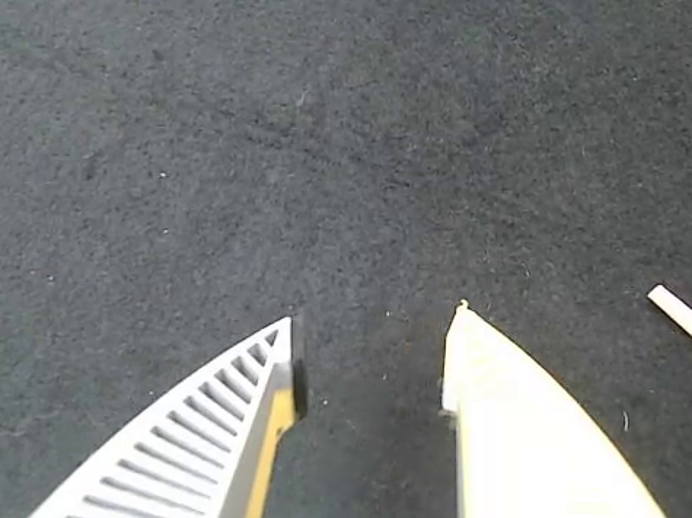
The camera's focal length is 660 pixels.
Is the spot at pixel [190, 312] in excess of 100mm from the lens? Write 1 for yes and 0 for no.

1

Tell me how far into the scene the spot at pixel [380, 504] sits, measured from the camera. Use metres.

I'd estimate 0.163m.

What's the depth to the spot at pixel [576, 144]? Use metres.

Roughly 0.212m from the viewpoint.

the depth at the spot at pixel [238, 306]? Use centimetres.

Maybe 18.6cm.

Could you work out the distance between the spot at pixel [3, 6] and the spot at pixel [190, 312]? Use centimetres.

Just about 14.1cm.

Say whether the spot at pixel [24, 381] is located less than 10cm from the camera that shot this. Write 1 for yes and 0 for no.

0

